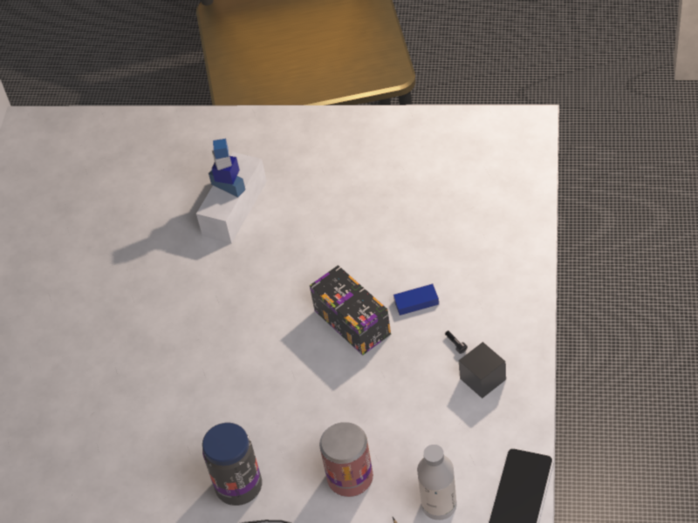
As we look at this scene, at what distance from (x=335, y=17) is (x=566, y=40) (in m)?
0.81

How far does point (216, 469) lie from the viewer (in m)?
2.22

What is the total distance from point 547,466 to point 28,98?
2110 millimetres

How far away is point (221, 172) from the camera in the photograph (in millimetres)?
2597

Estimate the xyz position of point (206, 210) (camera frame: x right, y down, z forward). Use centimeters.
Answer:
(-25.7, -9.2, 262.4)

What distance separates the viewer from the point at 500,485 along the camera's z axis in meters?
2.27

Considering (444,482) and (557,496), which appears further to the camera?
(557,496)

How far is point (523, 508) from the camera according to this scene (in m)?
2.24

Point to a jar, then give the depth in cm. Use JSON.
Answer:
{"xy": [231, 464], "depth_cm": 221.2}

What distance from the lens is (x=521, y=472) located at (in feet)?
7.50

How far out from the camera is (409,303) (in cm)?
250.2

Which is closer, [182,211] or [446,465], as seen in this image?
[446,465]

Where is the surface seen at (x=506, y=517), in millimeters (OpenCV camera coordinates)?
(242, 393, 2237)

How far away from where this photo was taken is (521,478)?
2.28m

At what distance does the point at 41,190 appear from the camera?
2784 mm

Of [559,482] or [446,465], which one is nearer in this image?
[446,465]

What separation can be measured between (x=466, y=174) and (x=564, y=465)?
0.70m

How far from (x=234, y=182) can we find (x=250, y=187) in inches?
2.46
